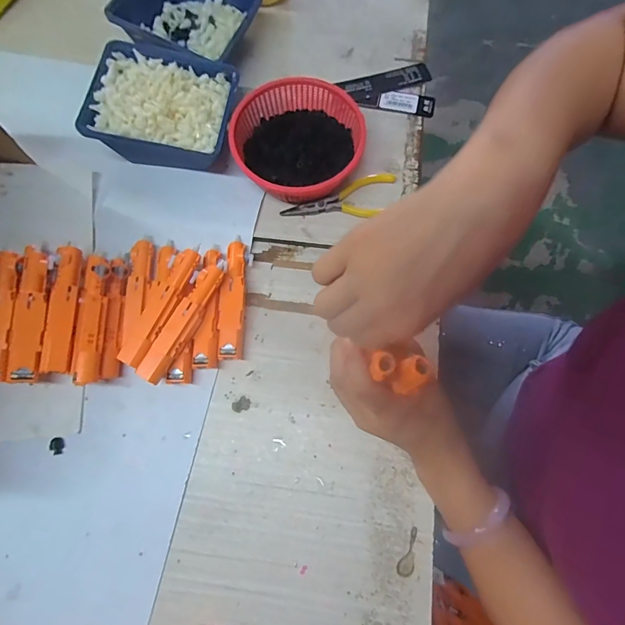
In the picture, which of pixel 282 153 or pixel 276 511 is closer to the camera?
pixel 276 511

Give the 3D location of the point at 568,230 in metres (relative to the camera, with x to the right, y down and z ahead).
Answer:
(0.811, -0.261, 1.186)

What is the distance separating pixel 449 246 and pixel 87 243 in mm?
387

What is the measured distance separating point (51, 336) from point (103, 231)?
0.12m

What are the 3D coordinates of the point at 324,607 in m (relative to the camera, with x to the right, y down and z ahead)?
(0.010, 0.246, 0.319)

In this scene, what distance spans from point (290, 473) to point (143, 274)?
242mm

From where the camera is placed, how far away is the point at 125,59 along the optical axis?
0.40 m

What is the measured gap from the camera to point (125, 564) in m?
0.33

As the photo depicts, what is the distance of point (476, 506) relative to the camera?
303 millimetres

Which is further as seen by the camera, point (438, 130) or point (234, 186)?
point (438, 130)

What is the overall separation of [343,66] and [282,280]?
0.941 ft

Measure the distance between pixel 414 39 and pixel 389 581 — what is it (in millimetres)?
599

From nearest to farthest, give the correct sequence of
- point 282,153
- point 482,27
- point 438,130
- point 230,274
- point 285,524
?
point 285,524
point 230,274
point 282,153
point 438,130
point 482,27

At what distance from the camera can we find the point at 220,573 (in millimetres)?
330

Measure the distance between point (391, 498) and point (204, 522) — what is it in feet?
0.55

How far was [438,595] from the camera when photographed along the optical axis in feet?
2.11

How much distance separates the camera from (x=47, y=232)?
15.78 inches

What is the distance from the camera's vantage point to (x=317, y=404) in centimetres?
36.6

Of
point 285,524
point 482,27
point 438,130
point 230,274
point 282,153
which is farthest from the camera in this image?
point 482,27

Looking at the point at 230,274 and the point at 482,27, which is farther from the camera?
the point at 482,27

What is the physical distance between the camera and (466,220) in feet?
0.59

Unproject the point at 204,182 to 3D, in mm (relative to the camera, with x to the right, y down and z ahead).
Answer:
(-120, -144, 422)

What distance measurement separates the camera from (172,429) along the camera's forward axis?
36.3cm
